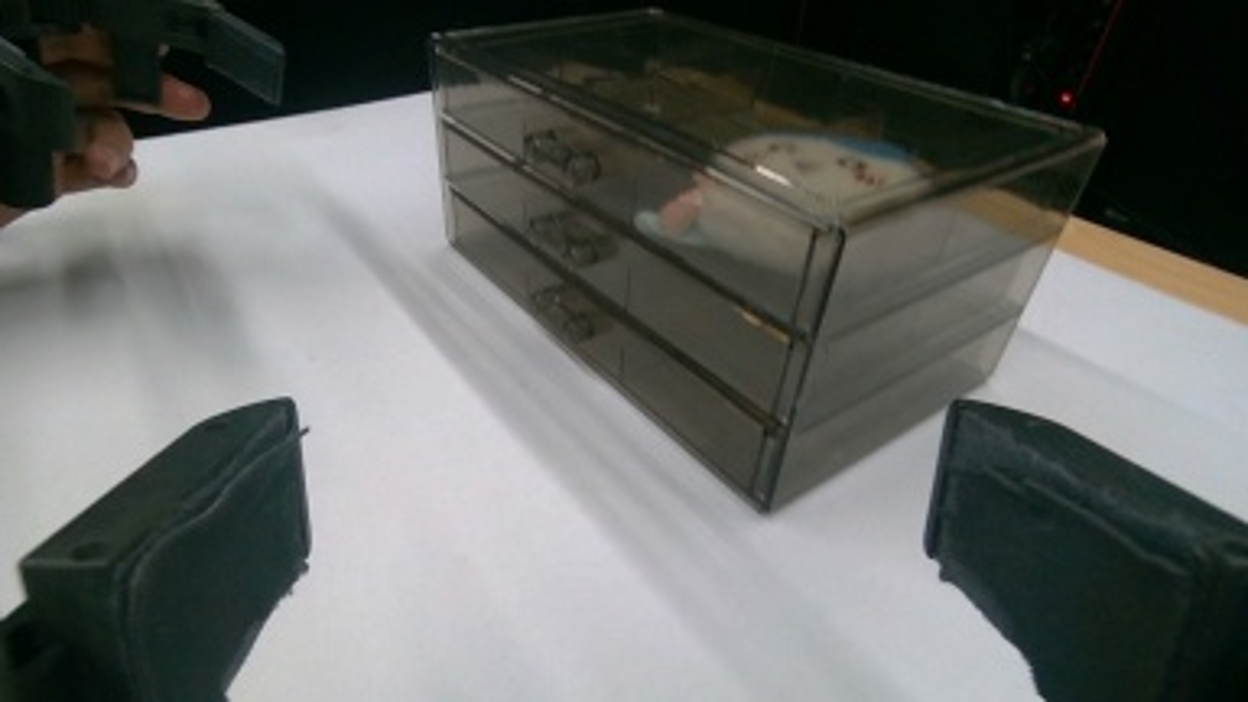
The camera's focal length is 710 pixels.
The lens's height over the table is 0.182 meters.
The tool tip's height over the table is 0.106 meters.
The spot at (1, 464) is 0.000 meters above the table.
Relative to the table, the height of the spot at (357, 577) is 0.000 meters.
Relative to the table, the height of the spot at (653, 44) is 0.092 meters.
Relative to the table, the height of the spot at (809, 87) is 0.089 meters.
